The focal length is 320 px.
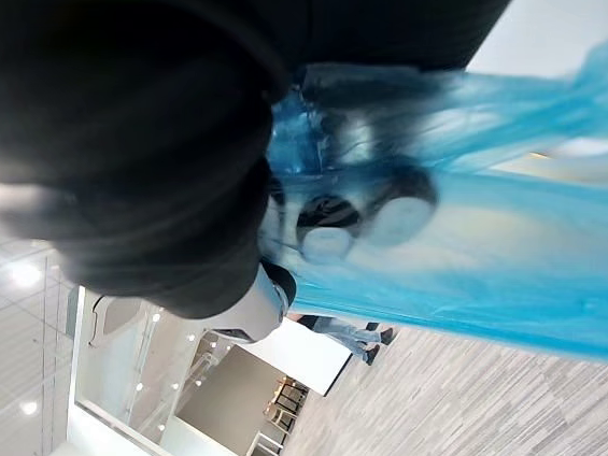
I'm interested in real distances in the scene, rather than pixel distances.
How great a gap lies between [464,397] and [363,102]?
1.648 m

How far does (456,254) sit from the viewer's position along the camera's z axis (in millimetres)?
119

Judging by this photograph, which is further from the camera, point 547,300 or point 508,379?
point 508,379

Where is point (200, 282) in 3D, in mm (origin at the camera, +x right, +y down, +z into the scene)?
(-21, 11, 66)

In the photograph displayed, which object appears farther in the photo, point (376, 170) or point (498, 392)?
point (498, 392)

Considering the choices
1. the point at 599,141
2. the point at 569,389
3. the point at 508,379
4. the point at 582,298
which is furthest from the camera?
the point at 508,379

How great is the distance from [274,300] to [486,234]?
0.075m

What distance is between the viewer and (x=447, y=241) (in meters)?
0.116

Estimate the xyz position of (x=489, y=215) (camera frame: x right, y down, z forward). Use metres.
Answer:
(0.061, -0.004, 0.108)

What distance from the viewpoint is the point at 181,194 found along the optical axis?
0.048 meters

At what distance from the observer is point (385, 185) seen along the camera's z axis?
10.1cm

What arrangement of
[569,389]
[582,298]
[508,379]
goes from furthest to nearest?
[508,379], [569,389], [582,298]

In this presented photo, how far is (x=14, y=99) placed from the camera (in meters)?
0.038

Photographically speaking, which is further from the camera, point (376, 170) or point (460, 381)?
point (460, 381)

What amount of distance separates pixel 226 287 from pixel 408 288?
0.292 feet

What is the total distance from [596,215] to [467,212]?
39 mm

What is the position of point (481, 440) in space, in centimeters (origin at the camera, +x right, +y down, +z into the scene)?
(63.9, 76.5, 114.7)

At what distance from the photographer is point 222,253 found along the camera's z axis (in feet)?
0.202

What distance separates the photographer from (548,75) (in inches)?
3.50

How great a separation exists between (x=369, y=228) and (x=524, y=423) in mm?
1301

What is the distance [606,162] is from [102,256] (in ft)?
0.441

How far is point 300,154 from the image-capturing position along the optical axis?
0.094 m

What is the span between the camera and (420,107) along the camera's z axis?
0.260ft
